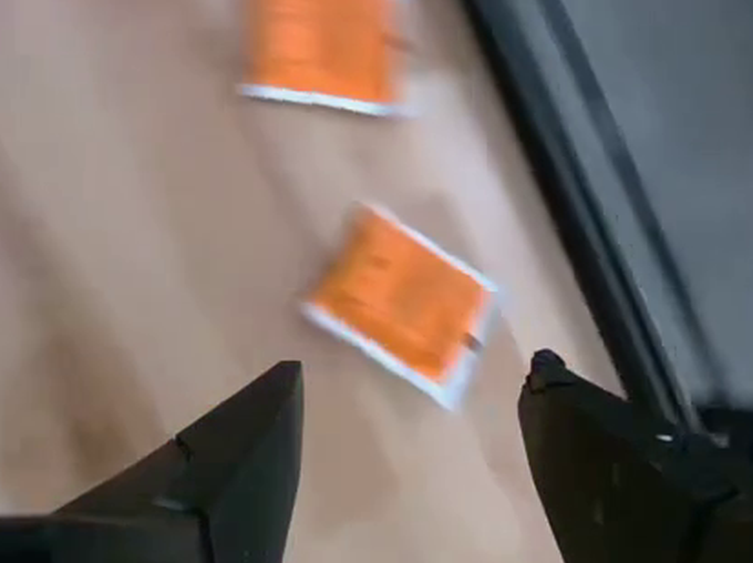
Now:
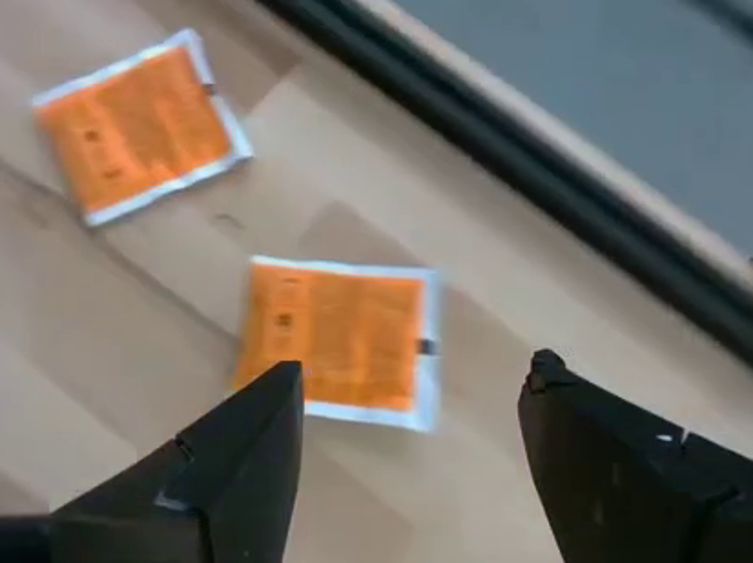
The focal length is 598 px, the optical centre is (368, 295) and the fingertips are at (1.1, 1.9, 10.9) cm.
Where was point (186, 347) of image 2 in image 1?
[285, 240]
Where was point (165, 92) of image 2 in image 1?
[356, 20]
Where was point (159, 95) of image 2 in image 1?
[350, 20]
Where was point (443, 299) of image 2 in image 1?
[490, 313]
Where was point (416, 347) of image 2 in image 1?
[464, 338]
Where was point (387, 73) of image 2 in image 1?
[530, 115]
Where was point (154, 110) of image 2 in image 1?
[341, 29]
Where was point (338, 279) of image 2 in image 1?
[429, 254]
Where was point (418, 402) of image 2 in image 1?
[451, 382]
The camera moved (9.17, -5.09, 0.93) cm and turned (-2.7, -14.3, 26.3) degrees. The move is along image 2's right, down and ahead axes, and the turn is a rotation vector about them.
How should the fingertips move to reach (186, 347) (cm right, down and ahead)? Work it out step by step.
Match in image 1: (285, 240)
Lens distortion: small
Corrected for the turn = (285, 240) rotated by (2.7, 14.3, -26.3) degrees = (408, 222)
Shift in x = 408 - 186 = 222 px
Pixels from centre = 408 - 368 = 40 px
Depth = (focal length * move right - pixels from centre * move ahead) / shift = (598 * 9.17 - 40 * 0.93) / 222 = (5483.66 - 37.2) / 222 = 5446.46 / 222 = 24.5 cm
Right of the camera = (x - centre x) * depth / focal length = (186 - 368) * 24.5 / 598 = -7.5 cm
Down from the camera = (y - centre y) * depth / focal length = (347 - 295) * 24.5 / 598 = 2.1 cm
Offset = (right, down, depth) - fingertips = (-7.5, 2.1, 24.5) - (1.1, 1.9, 10.9) = (-8.6, 0.2, 13.6) cm
Would the fingertips close on that exact spot? no
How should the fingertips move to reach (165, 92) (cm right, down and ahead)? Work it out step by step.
Match in image 1: (356, 20)
Lens distortion: small
Corrected for the turn = (356, 20) rotated by (2.7, 14.3, -26.3) degrees = (372, -13)
Shift in x = 372 - 165 = 207 px
Pixels from centre = 372 - 368 = 4 px
Depth = (focal length * move right - pixels from centre * move ahead) / shift = (598 * 9.17 - 4 * 0.93) / 207 = (5483.66 - 3.72) / 207 = 5479.94 / 207 = 26.5 cm
Right of the camera = (x - centre x) * depth / focal length = (165 - 368) * 26.5 / 598 = -9.0 cm
Down from the camera = (y - centre y) * depth / focal length = (92 - 295) * 26.5 / 598 = -9.0 cm
Offset = (right, down, depth) - fingertips = (-9.0, -9.0, 26.5) - (1.1, 1.9, 10.9) = (-10.1, -10.9, 15.6) cm
Would the fingertips close on that exact spot? no
